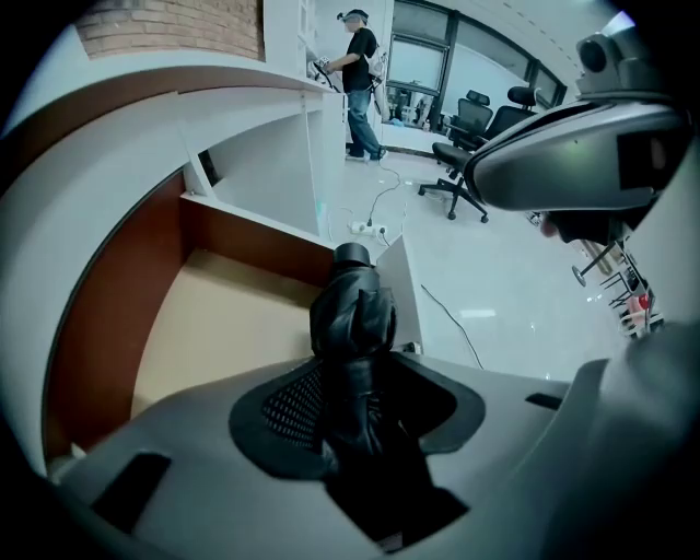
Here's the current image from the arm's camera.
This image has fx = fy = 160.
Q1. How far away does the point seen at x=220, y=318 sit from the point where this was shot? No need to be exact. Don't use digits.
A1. seven inches

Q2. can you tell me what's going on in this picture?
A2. it's a fisheye view from a gripper with a folded black umbrella in front of it, beside white shelving in a bright room with office chairs and a person standing in the back.

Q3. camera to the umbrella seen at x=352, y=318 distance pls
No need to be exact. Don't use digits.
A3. four inches

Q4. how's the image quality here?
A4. bright room, dark fisheye edges, a bit soft

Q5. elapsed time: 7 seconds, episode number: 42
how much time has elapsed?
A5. 7 seconds have elapsed.

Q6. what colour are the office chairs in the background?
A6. black

